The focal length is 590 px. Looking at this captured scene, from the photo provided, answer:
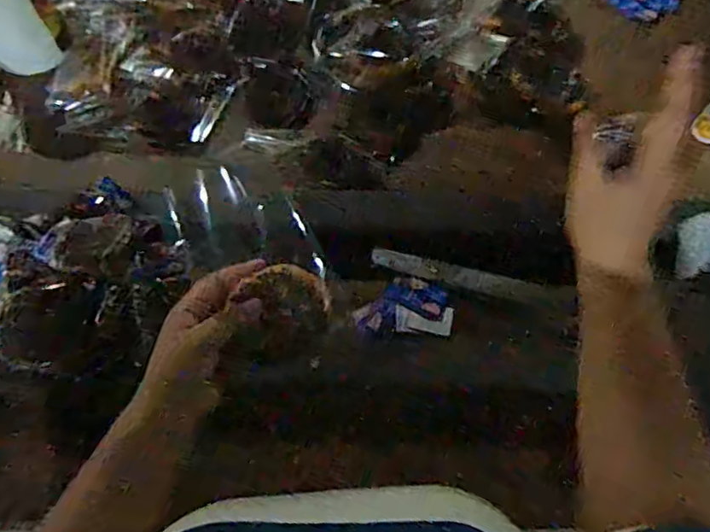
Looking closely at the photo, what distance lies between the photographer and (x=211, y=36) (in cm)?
88.8

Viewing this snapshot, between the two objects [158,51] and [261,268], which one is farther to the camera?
[158,51]

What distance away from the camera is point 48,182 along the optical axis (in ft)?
2.68

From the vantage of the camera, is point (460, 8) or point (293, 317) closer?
point (293, 317)

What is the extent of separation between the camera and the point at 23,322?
665 mm

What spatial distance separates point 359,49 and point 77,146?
1.376 ft

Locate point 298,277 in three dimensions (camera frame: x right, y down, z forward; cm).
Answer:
(-4.9, 1.0, 52.8)

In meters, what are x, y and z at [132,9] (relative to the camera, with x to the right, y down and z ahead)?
(-0.322, -0.374, 0.888)

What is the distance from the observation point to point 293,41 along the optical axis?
2.859ft

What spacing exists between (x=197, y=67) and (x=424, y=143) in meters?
0.35

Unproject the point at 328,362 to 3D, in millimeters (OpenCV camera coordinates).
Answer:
(-29, 112, 690)

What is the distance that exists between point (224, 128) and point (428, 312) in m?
0.39

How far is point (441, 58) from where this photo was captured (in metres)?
0.85

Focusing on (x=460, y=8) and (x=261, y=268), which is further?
(x=460, y=8)

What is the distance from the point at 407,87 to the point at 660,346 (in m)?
0.49

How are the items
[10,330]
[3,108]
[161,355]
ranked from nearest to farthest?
[161,355], [10,330], [3,108]

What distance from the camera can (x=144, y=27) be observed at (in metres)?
0.89

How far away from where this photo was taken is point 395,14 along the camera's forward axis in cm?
86.4

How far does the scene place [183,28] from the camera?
887 mm

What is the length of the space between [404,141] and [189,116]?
0.998ft

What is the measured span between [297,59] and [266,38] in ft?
0.21

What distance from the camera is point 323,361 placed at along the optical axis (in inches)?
27.17

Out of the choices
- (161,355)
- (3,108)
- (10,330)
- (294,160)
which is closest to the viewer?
(161,355)
